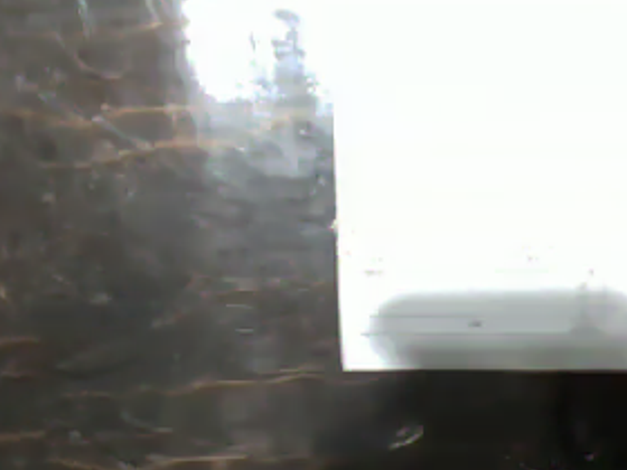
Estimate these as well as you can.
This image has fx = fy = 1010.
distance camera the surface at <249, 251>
39.2 centimeters
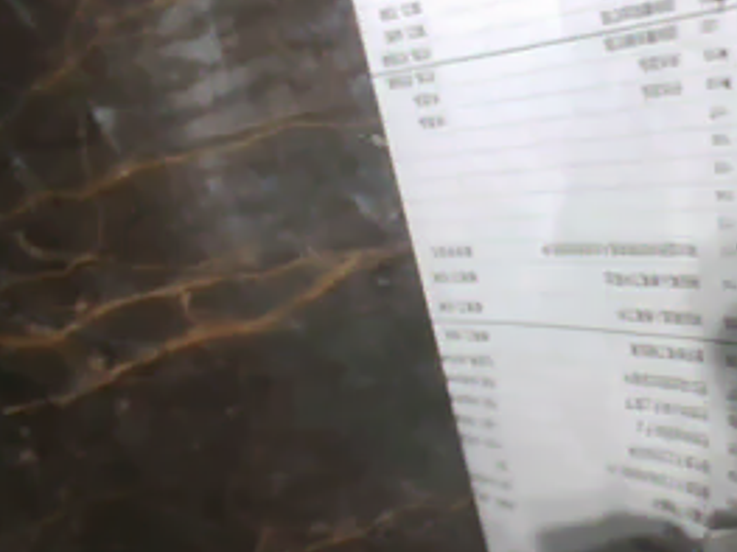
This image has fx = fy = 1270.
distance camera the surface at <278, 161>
33.1 centimeters
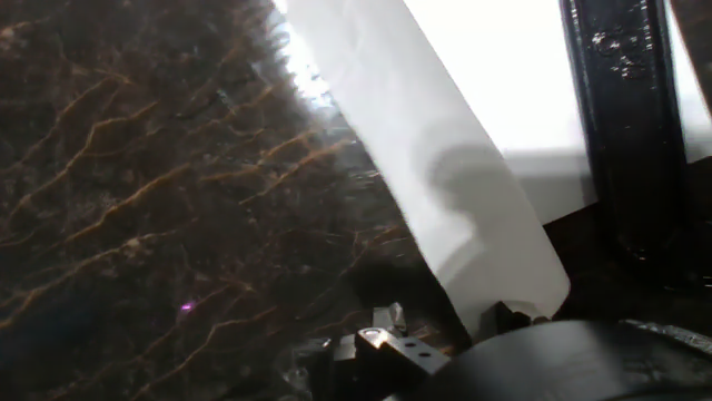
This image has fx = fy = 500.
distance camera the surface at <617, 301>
30.6 centimeters
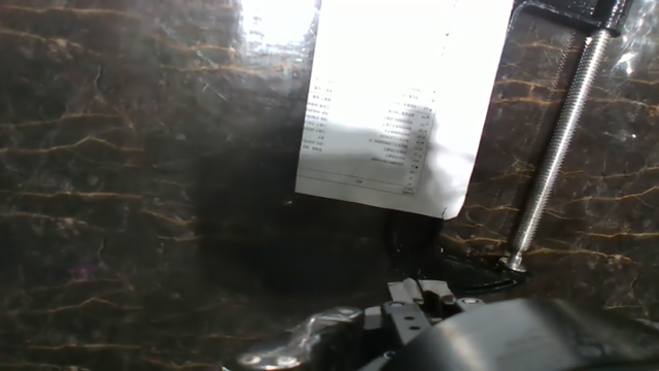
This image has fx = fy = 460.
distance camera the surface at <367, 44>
38.1 centimeters
